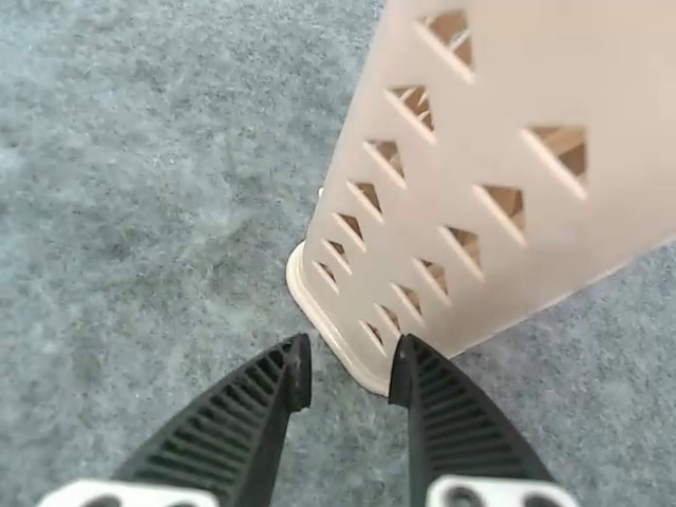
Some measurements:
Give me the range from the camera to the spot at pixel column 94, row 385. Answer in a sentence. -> The camera sees the spot at pixel column 94, row 385 at a depth of 14.4 cm.
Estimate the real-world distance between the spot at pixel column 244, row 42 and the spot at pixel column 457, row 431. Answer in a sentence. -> From the spot at pixel column 244, row 42 to the spot at pixel column 457, row 431 it is 19.9 cm.
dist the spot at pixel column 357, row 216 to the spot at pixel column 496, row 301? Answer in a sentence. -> The distance of the spot at pixel column 357, row 216 from the spot at pixel column 496, row 301 is about 4.2 cm.
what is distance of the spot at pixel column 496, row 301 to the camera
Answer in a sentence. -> In camera coordinates, the spot at pixel column 496, row 301 has a depth of 10.5 cm.
